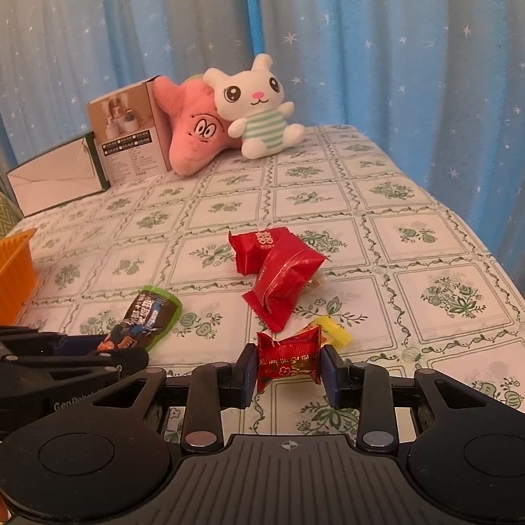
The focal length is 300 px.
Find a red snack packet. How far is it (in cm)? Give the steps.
Location: (290, 263)
Opposite edges: (259, 317), (305, 243)
Size in the image = √((305 - 259)² + (317 - 243)²) = 87 px
Physical size ≈ 6.5 cm
Distance = focal length · physical size / size in the image = 300 · 6.5 / 87 = 22.4 cm
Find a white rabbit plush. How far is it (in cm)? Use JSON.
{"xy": [248, 99], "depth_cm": 41.3}
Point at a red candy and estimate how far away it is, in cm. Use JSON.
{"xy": [293, 356], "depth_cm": 13.9}
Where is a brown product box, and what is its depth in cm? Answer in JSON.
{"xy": [131, 130], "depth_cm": 44.4}
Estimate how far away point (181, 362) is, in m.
0.200
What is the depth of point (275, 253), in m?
0.218
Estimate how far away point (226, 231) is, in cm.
31.7
